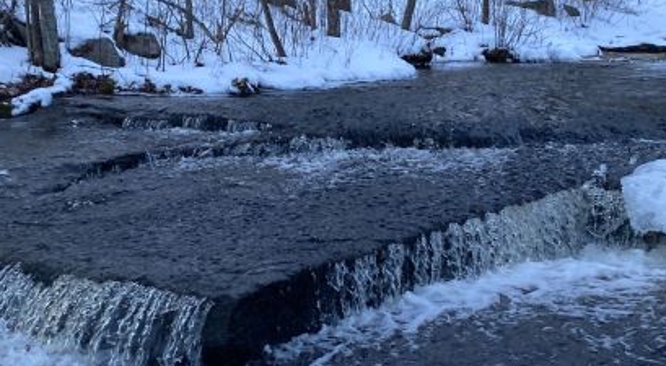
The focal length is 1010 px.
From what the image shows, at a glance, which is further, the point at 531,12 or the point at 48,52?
the point at 531,12

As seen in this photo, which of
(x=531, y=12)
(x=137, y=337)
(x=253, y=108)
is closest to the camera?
(x=137, y=337)

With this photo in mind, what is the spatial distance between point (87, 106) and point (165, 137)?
1985mm

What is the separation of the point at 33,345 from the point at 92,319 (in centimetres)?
42

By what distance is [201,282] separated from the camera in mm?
5515

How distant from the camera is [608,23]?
20.2m

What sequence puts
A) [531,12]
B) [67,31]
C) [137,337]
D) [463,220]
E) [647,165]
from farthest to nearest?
[531,12], [67,31], [647,165], [463,220], [137,337]

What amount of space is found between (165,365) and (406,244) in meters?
1.82

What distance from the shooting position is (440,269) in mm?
6472

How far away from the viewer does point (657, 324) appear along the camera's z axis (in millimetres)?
5653

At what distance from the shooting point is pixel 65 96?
12.6 meters

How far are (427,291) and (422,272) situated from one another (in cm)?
14

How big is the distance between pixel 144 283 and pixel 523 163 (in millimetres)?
4273

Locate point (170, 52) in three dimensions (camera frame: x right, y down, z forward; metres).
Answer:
(-2.34, -1.87, 14.55)

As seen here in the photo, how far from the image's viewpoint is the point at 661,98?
11.6m

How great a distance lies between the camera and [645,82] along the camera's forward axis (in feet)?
43.3

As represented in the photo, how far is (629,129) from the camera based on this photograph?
10.1 meters

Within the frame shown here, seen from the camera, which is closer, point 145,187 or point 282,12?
point 145,187

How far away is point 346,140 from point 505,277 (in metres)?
3.46

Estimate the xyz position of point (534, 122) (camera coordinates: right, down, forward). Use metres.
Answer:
(2.05, -0.61, 10.28)

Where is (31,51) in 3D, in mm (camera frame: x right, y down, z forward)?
(-3932, -1721, 13226)

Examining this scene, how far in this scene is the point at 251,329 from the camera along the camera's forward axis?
520 centimetres

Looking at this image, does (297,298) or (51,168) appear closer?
(297,298)
